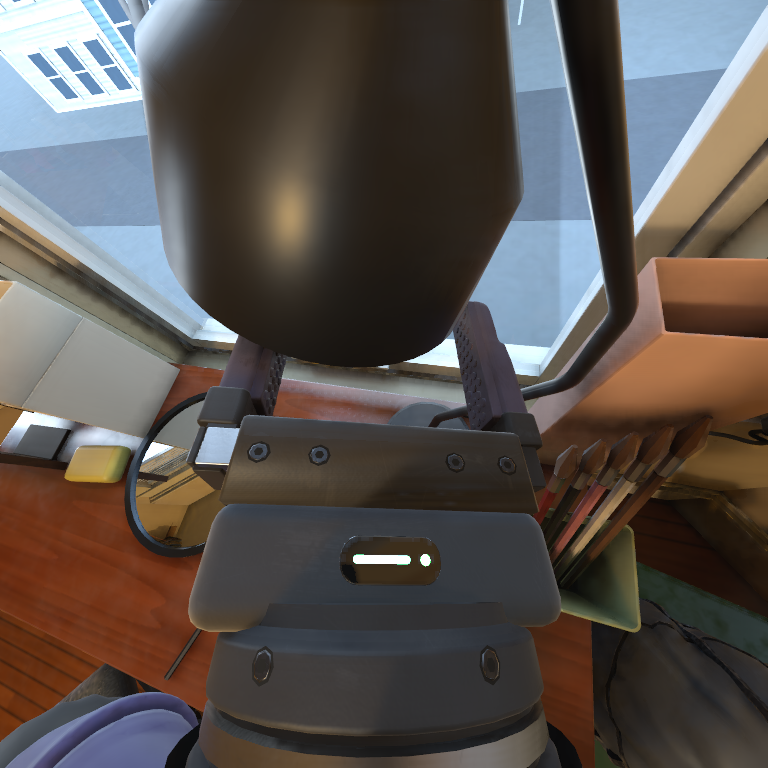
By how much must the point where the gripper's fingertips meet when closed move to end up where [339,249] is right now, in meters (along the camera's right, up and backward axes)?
(-0.008, -0.006, 0.065)

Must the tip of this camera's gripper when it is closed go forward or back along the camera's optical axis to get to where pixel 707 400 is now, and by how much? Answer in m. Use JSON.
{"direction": "forward", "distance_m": 0.065}

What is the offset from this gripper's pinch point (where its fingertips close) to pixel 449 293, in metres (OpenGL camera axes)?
(0.020, -0.008, 0.044)

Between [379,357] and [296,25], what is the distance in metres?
0.066

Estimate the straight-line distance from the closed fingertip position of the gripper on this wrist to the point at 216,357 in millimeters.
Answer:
837

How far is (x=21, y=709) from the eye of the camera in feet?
3.763

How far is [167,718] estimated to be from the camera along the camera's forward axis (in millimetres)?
126

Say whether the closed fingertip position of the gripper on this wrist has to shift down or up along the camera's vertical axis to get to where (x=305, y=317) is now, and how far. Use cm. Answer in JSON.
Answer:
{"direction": "down", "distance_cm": 1.7}

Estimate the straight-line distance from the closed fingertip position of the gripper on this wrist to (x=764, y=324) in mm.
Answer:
247

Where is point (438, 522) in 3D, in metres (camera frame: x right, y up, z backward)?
(0.011, -0.029, -0.061)

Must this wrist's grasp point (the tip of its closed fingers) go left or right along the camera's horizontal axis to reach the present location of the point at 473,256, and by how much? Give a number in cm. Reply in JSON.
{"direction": "right", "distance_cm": 2.4}

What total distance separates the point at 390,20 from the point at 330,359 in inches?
2.60

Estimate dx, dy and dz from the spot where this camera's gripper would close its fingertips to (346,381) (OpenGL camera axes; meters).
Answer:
(-0.089, -0.027, -0.590)

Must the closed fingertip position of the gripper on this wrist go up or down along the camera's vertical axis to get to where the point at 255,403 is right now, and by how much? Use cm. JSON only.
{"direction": "down", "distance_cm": 3.9}

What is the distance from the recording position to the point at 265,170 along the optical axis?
2.06 inches

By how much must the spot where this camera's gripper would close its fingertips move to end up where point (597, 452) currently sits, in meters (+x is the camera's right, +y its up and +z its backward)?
(0.172, -0.088, -0.111)

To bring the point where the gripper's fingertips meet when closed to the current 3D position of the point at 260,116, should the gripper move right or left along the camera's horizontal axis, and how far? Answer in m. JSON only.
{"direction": "left", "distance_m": 0.019}

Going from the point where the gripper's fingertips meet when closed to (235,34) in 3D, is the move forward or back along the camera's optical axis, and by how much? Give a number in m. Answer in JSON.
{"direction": "back", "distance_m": 0.077}

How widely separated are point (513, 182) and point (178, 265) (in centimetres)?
9.0

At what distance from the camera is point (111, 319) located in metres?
0.659
